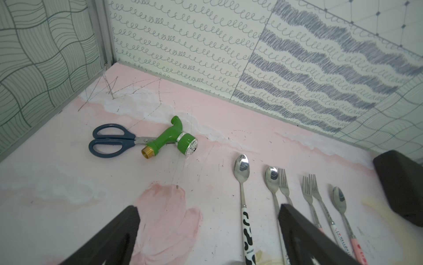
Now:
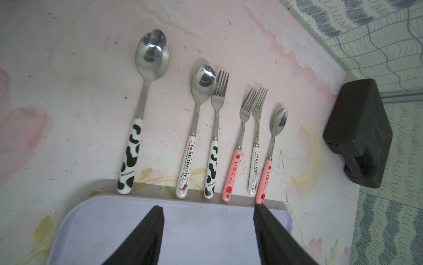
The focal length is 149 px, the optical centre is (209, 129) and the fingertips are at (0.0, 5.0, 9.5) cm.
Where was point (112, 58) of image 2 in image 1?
[222, 173]
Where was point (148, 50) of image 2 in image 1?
[241, 164]
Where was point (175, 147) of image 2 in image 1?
[270, 230]
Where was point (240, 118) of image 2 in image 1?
[306, 200]
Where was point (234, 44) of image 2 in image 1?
[278, 152]
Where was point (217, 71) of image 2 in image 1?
[276, 169]
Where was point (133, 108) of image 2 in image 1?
[238, 201]
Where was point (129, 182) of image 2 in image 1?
[253, 259]
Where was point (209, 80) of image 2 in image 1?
[276, 174]
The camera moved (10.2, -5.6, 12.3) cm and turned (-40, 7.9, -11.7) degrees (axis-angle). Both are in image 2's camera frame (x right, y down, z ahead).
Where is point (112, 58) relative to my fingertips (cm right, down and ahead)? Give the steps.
Same point in image 1: (222, 173)
Lens distortion: small
Corrected for the turn = (222, 173) rotated by (40, -7.9, 11.7) degrees = (203, 64)
Parallax in x = 203 - 112 = 91 px
Pixels from centre = 203 - 209 = -6 px
Depth = (focal length * move right - pixels from centre * move ahead) / parallax = (149 * 10.2 - (-6) * 12.3) / 91 = (1519.8 - (-73.8)) / 91 = 1593.6 / 91 = 17.5 cm
Right of the camera ~ -11.4 cm
Down from the camera ~ -7.9 cm
From the fingertips = (right, down, depth) - fingertips = (-11.4, -7.9, 17.5) - (0.0, 5.0, 9.5) = (-11.4, -12.9, 8.0) cm
Between the fingers? no
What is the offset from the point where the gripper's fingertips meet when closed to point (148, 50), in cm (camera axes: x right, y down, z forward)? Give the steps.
Same point in image 1: (241, 164)
Lens distortion: small
Corrected for the turn = (241, 164) rotated by (40, -7.9, 11.7) degrees = (224, 59)
Parallax in x = 224 - 148 = 76 px
Pixels from centre = 224 - 209 = 15 px
Depth = (focal length * move right - pixels from centre * move ahead) / parallax = (149 * 10.2 - 15 * 12.3) / 76 = (1519.8 - 184.5) / 76 = 1335.3 / 76 = 17.6 cm
Right of the camera ~ -7.2 cm
Down from the camera ~ -8.8 cm
From the fingertips = (right, down, depth) - fingertips = (-7.2, -8.8, 17.6) - (0.0, 5.0, 9.5) = (-7.2, -13.8, 8.1) cm
Between the fingers? no
